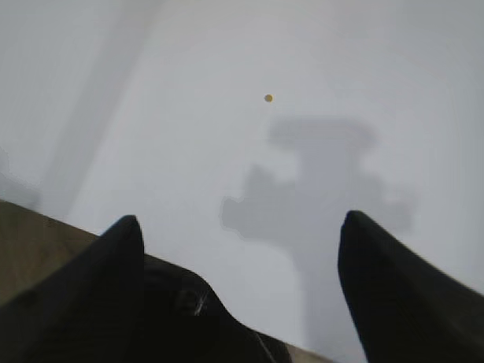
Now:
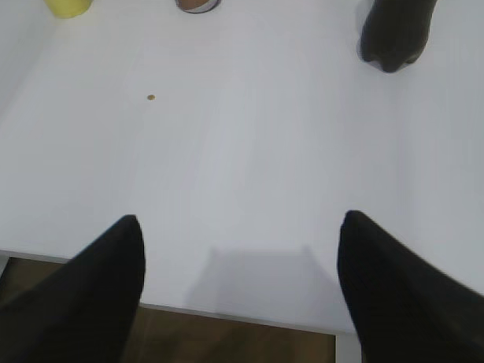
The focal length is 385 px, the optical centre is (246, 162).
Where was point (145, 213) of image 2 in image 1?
[252, 244]
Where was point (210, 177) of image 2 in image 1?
[318, 217]
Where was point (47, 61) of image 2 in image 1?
[158, 40]
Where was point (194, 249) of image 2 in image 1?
[296, 292]
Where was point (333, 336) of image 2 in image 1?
out of view
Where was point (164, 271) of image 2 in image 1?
[266, 307]
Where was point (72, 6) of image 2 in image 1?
out of view
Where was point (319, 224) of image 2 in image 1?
hidden
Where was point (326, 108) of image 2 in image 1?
[461, 153]
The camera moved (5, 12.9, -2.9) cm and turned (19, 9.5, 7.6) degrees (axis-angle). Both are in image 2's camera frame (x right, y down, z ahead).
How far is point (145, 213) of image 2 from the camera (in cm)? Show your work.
Same point in image 1: (252, 244)
Lens distortion: small
Corrected for the turn = (252, 244) rotated by (-19, -9.5, -7.6) degrees = (206, 398)
Shift in y = 398 - 213 = 185 px
Pixels from centre = 398 - 162 = 236 px
Depth = (focal length × move down - pixels from centre × move ahead) / shift = (385 × 12.9 - 236 × (-2.9)) / 185 = (4966.5 - (-684.4)) / 185 = 5650.9 / 185 = 30.5 cm
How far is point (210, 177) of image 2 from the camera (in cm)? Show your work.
Same point in image 1: (318, 217)
Lens distortion: small
Corrected for the turn = (318, 217) rotated by (-19, -9.5, -7.6) degrees = (273, 349)
Shift in y = 349 - 177 = 172 px
Pixels from centre = 349 - 162 = 187 px
Depth = (focal length × move down - pixels from centre × move ahead) / shift = (385 × 12.9 - 187 × (-2.9)) / 172 = (4966.5 - (-542.3)) / 172 = 5508.8 / 172 = 32.0 cm
